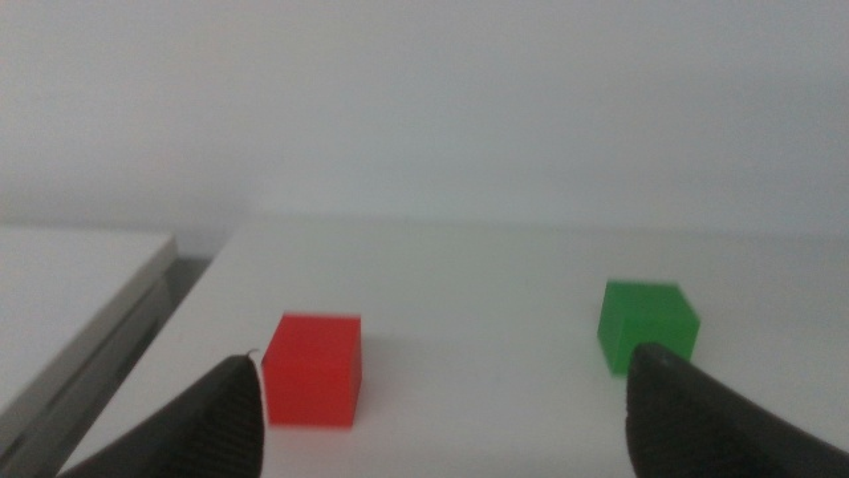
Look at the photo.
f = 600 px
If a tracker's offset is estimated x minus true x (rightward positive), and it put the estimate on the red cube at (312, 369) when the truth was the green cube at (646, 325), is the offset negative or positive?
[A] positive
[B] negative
B
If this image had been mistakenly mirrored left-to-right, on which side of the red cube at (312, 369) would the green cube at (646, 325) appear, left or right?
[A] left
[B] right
A
